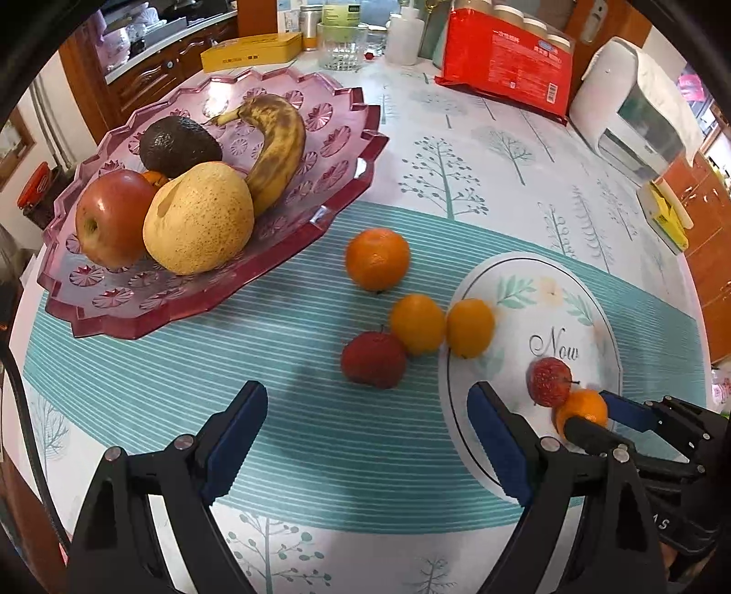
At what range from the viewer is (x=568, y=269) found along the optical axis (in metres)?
0.216

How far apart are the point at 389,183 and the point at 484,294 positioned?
12.2cm

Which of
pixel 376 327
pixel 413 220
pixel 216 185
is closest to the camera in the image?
pixel 216 185

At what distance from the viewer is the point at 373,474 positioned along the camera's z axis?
0.141 metres

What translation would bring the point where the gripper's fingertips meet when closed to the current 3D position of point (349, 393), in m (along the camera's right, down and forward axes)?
(-0.008, 0.013, 0.027)

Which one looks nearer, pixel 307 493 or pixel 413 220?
pixel 307 493

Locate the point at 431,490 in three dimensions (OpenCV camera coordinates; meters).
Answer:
(0.040, 0.107, 0.139)

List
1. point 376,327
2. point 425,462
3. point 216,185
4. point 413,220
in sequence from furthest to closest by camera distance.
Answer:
point 413,220 > point 376,327 > point 425,462 > point 216,185

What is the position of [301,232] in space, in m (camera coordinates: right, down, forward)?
(-0.025, -0.032, 0.110)

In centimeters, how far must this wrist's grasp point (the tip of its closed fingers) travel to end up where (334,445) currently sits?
4.7

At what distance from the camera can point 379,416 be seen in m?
0.154

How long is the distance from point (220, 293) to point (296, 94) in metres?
0.213

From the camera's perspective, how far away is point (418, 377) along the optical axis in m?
0.165

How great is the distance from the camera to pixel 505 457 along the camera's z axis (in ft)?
0.246

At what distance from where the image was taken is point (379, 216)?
0.685ft

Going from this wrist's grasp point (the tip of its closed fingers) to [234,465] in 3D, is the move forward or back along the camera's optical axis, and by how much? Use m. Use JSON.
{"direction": "back", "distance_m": 0.054}

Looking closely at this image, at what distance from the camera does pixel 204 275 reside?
0.456 ft

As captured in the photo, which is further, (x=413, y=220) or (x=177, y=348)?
(x=413, y=220)

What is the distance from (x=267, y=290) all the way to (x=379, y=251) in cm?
7.7

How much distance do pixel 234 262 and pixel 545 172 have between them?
1.205 ft

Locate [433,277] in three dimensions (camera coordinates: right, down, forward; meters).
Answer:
(0.049, -0.023, 0.193)

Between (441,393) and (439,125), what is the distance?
0.301m

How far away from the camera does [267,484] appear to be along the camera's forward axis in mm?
131

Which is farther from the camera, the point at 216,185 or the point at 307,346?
the point at 307,346

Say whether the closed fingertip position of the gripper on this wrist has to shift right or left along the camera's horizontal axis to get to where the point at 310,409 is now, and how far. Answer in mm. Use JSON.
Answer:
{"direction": "left", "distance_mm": 30}

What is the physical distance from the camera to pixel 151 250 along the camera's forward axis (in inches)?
4.76

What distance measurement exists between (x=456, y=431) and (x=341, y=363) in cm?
8.2
